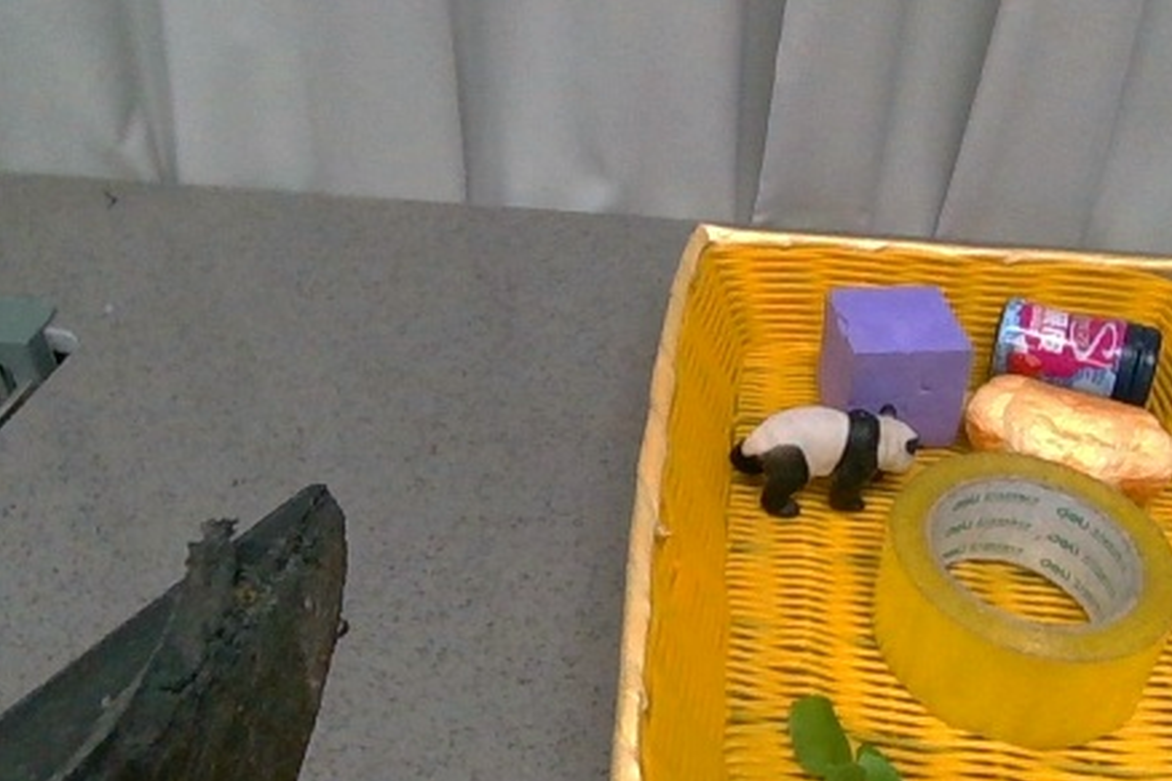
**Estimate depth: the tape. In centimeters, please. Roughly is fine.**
37 centimeters

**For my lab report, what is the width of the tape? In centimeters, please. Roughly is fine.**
10 centimeters

